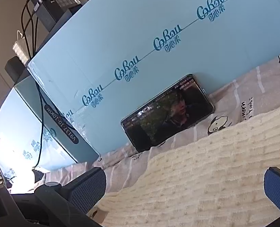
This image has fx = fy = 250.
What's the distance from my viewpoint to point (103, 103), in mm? I'd estimate 466 millimeters.
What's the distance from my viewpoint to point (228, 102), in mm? I'd estimate 382 millimeters.
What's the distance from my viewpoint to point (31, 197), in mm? I'd estimate 87 millimeters.
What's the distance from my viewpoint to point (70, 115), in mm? I'd estimate 495 millimeters.
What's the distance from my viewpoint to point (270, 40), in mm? I'd estimate 357 millimeters.
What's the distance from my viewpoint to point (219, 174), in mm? I'd estimate 217 millimeters.
